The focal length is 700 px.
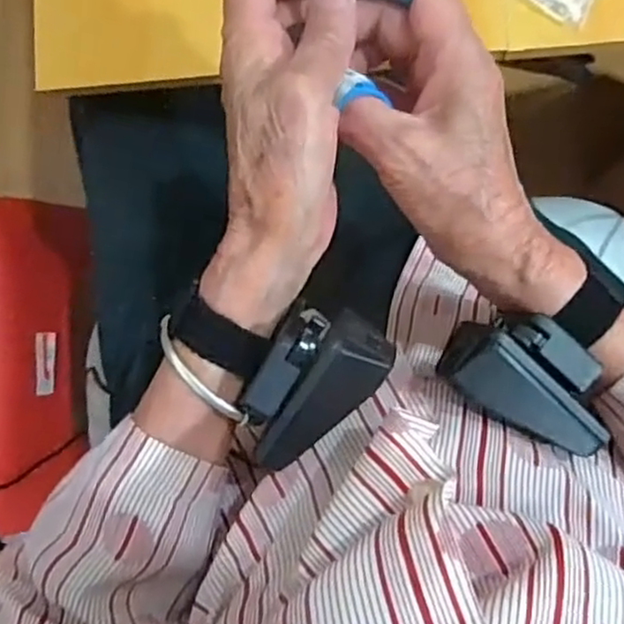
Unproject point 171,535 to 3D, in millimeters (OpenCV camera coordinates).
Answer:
(-57, 91, 289)

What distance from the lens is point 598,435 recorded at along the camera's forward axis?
28.3 cm

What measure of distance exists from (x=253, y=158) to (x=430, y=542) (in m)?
0.15

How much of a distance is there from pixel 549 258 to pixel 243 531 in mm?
169

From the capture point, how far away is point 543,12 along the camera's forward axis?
408 millimetres

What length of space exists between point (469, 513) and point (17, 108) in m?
0.96

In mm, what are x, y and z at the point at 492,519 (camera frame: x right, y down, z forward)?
(61, 70, 238)

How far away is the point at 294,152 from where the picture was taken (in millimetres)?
254

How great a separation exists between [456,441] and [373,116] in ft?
0.45

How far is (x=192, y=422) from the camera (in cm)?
28.5

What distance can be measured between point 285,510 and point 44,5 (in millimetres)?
356

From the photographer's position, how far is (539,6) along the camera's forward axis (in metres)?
0.41

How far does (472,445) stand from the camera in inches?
11.44

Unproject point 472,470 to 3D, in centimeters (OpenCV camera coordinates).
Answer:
(6.6, 6.5, 28.7)

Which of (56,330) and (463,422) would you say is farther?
(56,330)

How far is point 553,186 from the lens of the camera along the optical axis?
0.95m

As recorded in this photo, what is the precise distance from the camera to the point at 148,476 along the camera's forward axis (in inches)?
11.24

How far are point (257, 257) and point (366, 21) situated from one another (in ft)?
0.37

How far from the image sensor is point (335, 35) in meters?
0.27
